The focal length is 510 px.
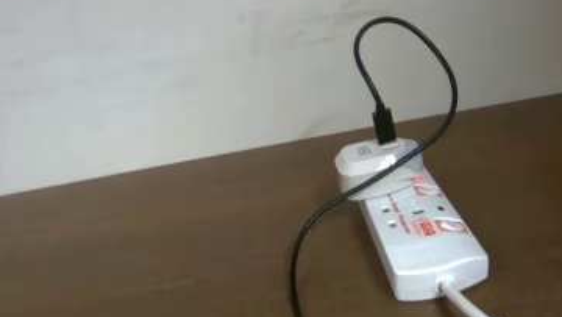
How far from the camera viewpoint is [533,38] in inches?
23.97

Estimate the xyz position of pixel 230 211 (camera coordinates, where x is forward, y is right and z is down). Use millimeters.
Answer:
(511, -52, 54)

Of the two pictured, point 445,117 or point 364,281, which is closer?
point 364,281

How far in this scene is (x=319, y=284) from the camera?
1.257ft

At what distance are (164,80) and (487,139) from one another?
0.367 m

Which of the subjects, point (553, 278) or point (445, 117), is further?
point (445, 117)

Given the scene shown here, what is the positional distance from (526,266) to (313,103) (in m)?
0.327

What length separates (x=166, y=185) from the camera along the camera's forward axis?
1.940ft

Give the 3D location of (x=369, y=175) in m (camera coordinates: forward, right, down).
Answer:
(0.435, 0.074, 0.015)

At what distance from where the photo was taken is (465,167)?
20.12 inches

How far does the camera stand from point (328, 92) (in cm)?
62.3

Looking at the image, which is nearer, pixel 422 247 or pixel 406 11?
pixel 422 247

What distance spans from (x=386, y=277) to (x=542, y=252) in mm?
113

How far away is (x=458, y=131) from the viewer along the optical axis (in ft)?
1.929

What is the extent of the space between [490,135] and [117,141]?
1.430 ft

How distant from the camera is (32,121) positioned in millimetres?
613

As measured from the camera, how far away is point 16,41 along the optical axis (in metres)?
0.575

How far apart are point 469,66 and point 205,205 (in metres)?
0.348

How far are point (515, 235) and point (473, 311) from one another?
0.392 ft

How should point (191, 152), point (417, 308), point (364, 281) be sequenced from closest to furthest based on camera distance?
point (417, 308) < point (364, 281) < point (191, 152)

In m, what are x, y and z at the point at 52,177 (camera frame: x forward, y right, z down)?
(0.646, -0.300, 0.025)

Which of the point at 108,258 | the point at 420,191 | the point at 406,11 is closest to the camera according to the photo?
the point at 420,191

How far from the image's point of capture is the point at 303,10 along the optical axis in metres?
0.582
